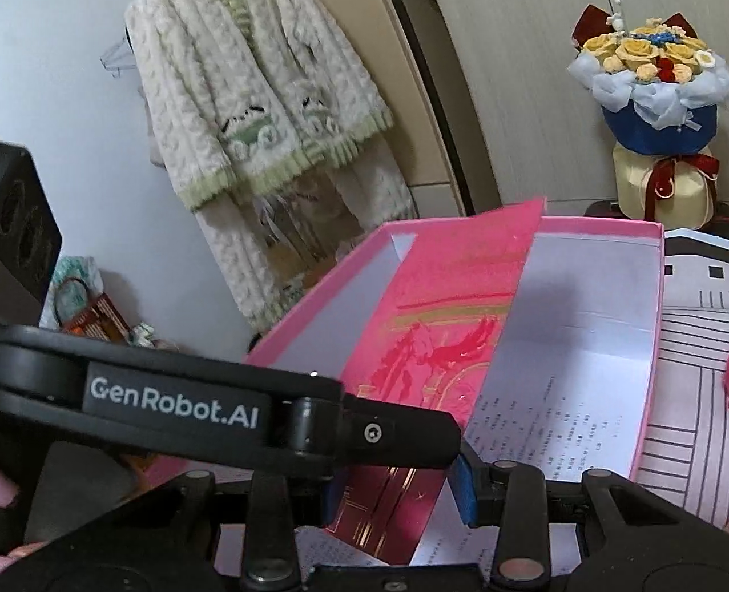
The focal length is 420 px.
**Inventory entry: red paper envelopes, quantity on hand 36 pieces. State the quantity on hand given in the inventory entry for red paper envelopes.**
The inventory entry gives 36 pieces on hand.

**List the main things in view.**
In view are a black gripper, a red envelope-like item, an open pink-edged box, a cream and green knitted garment, a hanger and a bouquet of flowers.

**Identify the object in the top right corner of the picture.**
It is a bouquet of mostly yellow flowers in a blue and white wrapping.

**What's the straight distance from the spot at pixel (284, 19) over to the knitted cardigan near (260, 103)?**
roughly 0.259 m

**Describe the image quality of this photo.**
The photo is indoors and adequately lit, but it looks somewhat soft and grainy, so the small print is not legible.

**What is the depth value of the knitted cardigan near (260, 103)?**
roughly 0.846 m

